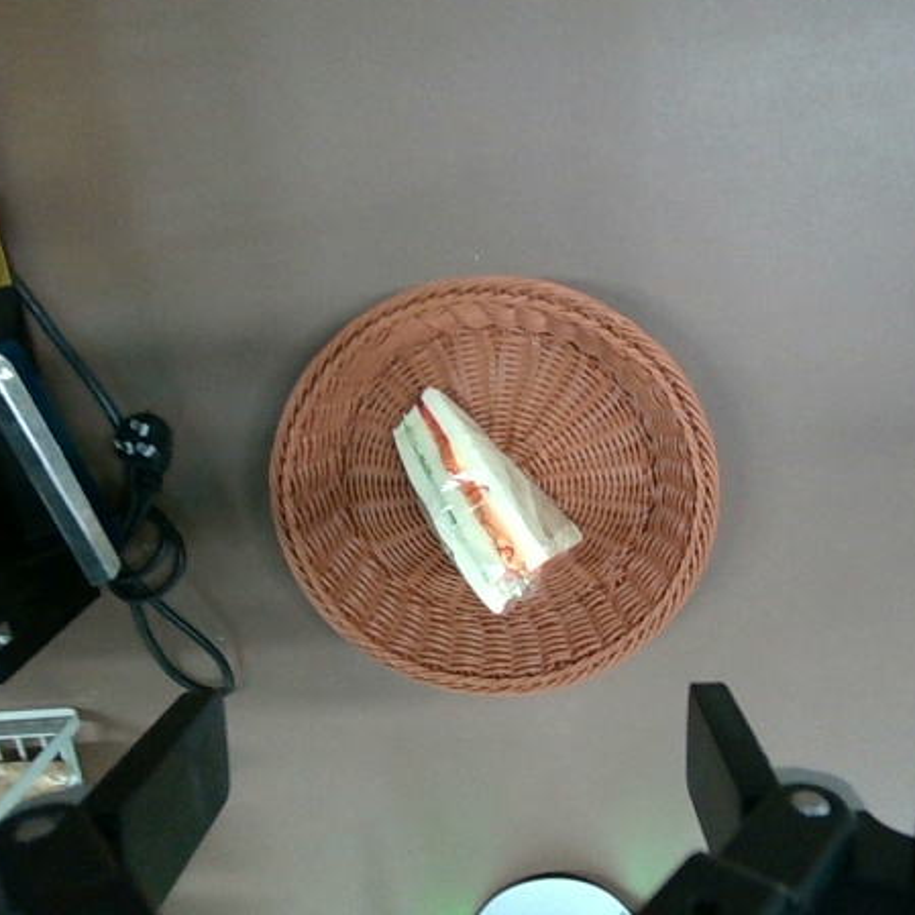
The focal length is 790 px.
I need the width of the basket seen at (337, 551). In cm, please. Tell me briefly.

In reality, the basket seen at (337, 551) is 29.1 cm wide.

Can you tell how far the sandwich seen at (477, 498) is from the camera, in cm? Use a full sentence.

The camera is separated from the sandwich seen at (477, 498) by 47.9 cm.

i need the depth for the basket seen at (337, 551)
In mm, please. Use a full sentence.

Along the camera's viewing axis, the basket seen at (337, 551) is 556 mm out.

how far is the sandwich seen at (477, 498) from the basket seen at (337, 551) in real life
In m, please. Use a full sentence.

The real-world distance between the basket seen at (337, 551) and the sandwich seen at (477, 498) is approximately 0.139 m.

